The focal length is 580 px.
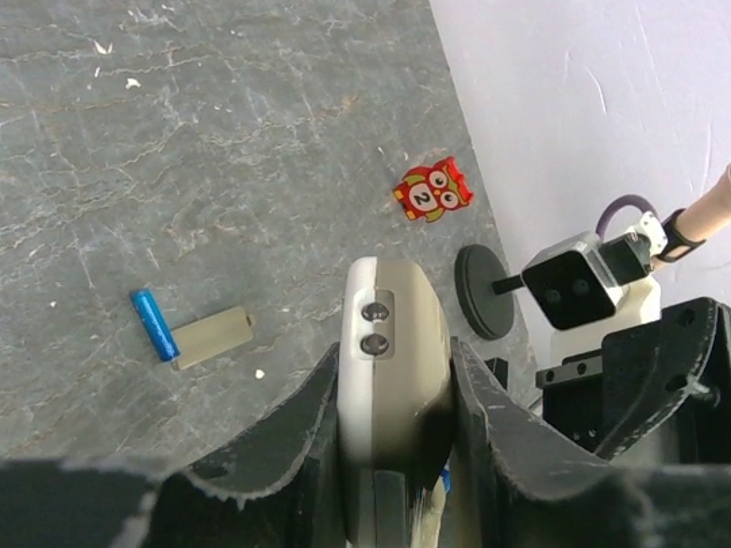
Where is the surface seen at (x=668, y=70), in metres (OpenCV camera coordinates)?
(0.374, -0.252, 0.692)

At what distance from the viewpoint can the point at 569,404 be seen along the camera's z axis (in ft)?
0.935

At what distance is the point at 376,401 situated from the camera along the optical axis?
102 mm

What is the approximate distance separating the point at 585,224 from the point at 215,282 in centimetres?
55.9

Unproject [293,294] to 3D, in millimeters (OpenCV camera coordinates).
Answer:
(-52, 16, 441)

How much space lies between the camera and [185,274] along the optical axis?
0.372 meters

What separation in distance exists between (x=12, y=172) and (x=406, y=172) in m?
0.388

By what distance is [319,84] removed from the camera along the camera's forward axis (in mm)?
539

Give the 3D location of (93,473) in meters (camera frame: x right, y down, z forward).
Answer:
(-0.016, 0.012, 0.036)

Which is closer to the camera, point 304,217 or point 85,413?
point 85,413

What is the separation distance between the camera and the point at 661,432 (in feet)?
0.636

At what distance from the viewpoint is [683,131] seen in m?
0.689

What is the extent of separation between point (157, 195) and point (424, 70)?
45.4 cm

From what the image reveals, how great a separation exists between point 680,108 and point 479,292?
1.134ft

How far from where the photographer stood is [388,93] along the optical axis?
63.7cm

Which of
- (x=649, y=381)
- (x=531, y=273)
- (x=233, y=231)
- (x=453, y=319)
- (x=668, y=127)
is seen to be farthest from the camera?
(x=668, y=127)

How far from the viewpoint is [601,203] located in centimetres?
75.7

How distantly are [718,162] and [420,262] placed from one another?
39.6 centimetres

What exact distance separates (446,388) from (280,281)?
33.6 centimetres

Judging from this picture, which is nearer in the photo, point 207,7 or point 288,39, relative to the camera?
point 207,7

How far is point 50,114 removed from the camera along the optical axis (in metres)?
0.332

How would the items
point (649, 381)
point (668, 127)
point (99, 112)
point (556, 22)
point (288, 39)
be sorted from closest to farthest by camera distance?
point (649, 381) → point (99, 112) → point (288, 39) → point (668, 127) → point (556, 22)
